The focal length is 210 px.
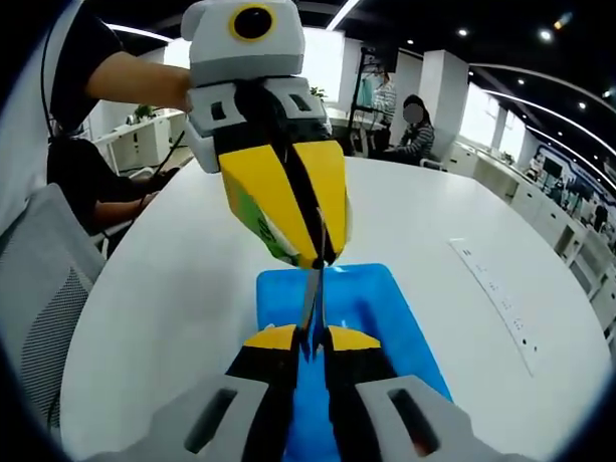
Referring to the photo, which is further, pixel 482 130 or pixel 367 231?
pixel 482 130

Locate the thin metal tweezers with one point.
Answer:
[316,293]

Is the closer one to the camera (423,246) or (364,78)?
(423,246)

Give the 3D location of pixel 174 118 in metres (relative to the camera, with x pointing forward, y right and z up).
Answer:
(2.929, -2.476, 2.074)

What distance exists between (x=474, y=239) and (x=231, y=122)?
465 millimetres

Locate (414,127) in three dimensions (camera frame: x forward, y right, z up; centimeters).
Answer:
(167.5, 101.4, 100.2)

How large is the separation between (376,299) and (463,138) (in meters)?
5.173

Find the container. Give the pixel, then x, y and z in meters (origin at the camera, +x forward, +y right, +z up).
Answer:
[378, 308], at (0.192, 0.069, -0.077)

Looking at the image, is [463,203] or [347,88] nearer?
[463,203]

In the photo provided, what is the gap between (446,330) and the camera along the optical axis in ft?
0.607

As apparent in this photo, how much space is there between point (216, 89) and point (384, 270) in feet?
0.654

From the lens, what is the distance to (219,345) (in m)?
0.162

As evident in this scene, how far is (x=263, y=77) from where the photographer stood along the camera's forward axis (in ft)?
0.371

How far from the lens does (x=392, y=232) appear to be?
1.094ft

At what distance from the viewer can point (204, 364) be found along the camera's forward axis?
144mm

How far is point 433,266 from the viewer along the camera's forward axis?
0.273m

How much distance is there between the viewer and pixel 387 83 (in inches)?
62.42

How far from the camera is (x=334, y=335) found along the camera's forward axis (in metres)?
0.093

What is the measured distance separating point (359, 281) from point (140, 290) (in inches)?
9.95
